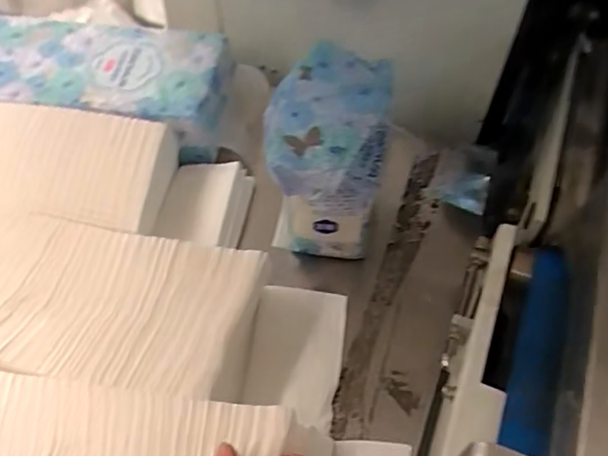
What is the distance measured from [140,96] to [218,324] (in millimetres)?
311

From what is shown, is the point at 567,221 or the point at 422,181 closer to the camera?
the point at 567,221

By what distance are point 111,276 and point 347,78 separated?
29.7cm

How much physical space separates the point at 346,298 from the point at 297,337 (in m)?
0.07

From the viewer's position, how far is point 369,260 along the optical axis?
62.4 centimetres

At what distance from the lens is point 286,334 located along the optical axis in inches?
22.02

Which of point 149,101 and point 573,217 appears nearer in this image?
point 573,217

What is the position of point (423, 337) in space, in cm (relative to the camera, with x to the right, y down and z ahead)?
(12.3, 11.2, 57.4)

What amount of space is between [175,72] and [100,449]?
0.45 m

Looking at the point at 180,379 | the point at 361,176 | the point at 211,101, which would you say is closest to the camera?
the point at 180,379

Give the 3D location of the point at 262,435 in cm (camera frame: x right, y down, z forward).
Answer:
(-3.2, 16.3, 43.8)

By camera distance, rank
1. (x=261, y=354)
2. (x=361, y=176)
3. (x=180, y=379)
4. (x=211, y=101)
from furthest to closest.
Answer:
(x=211, y=101), (x=361, y=176), (x=261, y=354), (x=180, y=379)

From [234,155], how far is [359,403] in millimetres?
317

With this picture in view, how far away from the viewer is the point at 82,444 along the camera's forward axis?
1.407ft

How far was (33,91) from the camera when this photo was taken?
2.200 feet

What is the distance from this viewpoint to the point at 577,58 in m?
0.78

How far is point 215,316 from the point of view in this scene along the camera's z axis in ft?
1.65

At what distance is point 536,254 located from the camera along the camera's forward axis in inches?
22.01

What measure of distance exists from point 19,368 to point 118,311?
0.09 m

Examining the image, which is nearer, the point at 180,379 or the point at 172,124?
the point at 180,379

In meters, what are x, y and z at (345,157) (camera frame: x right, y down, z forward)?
(0.036, -0.062, 0.490)

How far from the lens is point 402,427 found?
1.729ft

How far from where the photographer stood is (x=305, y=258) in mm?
637
